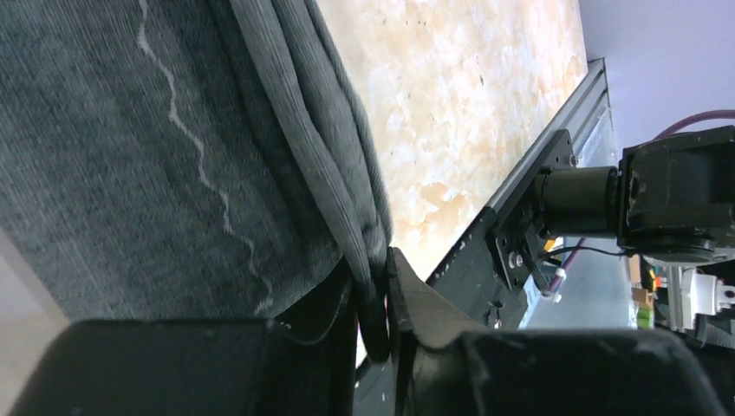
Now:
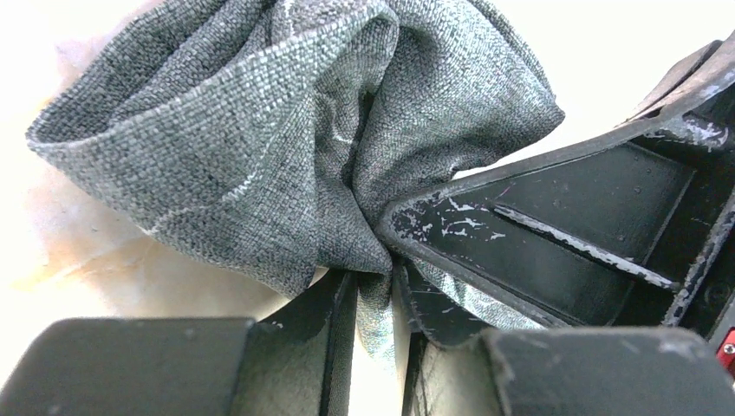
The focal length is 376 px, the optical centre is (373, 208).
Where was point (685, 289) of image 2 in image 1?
moved
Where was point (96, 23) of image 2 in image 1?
out of view
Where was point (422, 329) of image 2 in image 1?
on the gripper
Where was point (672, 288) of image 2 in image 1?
moved
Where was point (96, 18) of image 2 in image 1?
out of view
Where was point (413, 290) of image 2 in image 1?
on the gripper
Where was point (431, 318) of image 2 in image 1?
on the gripper
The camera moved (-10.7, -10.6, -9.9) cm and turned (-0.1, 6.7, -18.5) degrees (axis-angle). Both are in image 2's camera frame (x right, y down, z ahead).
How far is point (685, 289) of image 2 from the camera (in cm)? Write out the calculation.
Match in image 1: it moved, so can't triangulate
Depth ≈ 9.0 cm
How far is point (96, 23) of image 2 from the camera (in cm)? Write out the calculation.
Match in image 1: out of view, so can't triangulate
Depth ≈ 7.3 cm
